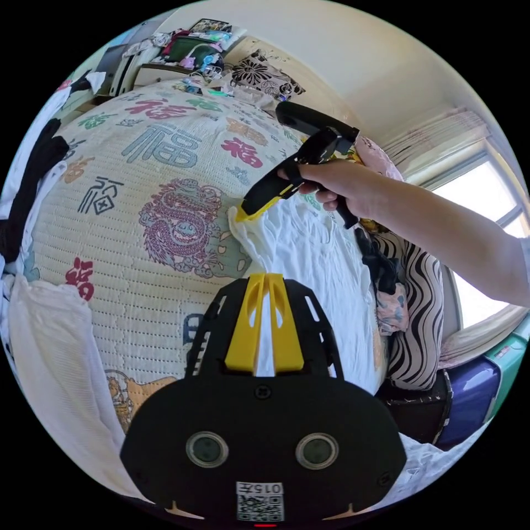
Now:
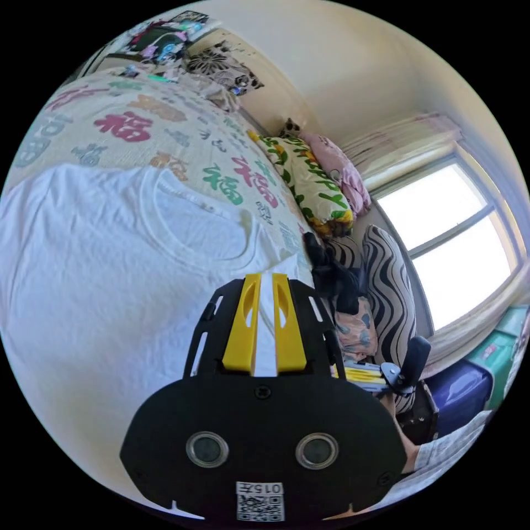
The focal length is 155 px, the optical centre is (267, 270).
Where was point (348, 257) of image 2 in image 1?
[391, 250]
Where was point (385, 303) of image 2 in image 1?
[417, 289]
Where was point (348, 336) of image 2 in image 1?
[386, 310]
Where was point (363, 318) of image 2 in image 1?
[398, 298]
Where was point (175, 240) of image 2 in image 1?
[301, 232]
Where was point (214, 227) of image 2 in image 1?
[313, 226]
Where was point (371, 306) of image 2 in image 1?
[406, 291]
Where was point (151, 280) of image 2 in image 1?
[297, 250]
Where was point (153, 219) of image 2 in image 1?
[290, 221]
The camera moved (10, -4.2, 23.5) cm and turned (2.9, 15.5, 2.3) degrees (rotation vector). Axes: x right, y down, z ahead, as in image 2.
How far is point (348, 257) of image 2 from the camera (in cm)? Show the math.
In image 1: (391, 250)
Lens distortion: too large to triangulate
Depth ≈ 99.9 cm
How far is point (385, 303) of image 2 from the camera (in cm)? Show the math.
In image 1: (417, 289)
Lens distortion: too large to triangulate
Depth ≈ 64.0 cm
